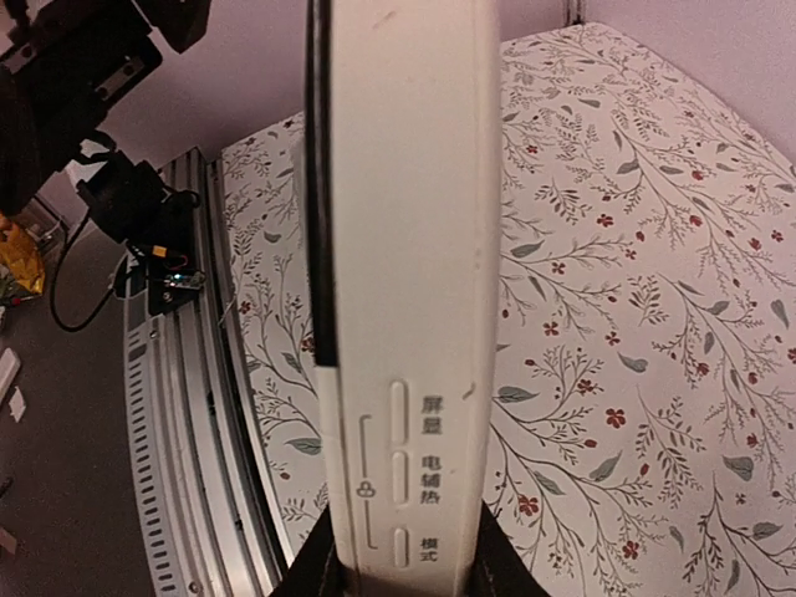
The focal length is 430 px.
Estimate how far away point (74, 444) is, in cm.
37.3
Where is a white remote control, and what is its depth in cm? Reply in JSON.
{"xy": [404, 86], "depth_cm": 4.5}
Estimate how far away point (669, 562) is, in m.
0.23
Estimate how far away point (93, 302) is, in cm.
48.3
